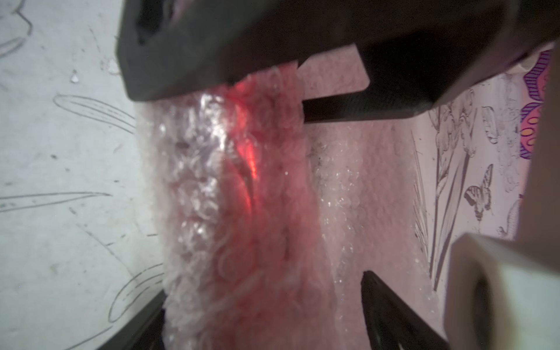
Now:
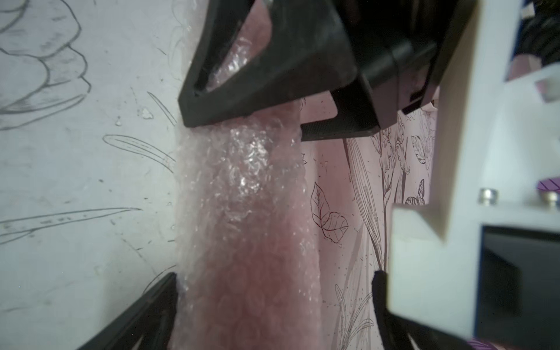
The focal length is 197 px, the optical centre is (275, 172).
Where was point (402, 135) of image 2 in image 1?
[470, 106]
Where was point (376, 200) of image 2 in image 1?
[427, 190]
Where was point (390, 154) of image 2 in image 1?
[451, 130]
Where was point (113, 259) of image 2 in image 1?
[75, 256]
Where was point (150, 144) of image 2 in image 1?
[120, 109]
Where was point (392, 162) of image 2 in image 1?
[452, 141]
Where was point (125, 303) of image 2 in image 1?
[94, 309]
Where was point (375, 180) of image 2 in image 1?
[428, 164]
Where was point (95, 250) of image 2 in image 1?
[51, 245]
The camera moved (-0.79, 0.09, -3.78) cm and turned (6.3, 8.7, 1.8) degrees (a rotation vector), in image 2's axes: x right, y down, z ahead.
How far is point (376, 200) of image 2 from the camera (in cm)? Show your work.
Match in image 1: (427, 190)
Lens distortion: small
Corrected for the turn = (427, 190) rotated by (-6.3, -8.7, -1.8) degrees = (386, 205)
Disparity in x = 386 − 376 = 10 px
Pixels from centre = 386 − 275 = 111 px
Depth = (focal length × move right − pixels from centre × move ahead) / disparity = (197 × (-0.79) − 111 × (-3.78)) / 10 = (-155.63 − (-419.58)) / 10 = 263.95 / 10 = 26.4 cm
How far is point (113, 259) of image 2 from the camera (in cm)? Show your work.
Match in image 1: (75, 256)
Lens distortion: small
Corrected for the turn = (75, 256) rotated by (-6.3, -8.7, -1.8) degrees = (-11, 313)
Disparity in x = -11 − 113 = -124 px
Pixels from centre = -11 − 275 = -286 px
Depth = (focal length × move right − pixels from centre × move ahead) / disparity = (197 × (-0.79) − (-286) × (-3.78)) / (-124) = (-155.63 − 1081.08) / (-124) = -1236.71 / (-124) = 10.0 cm
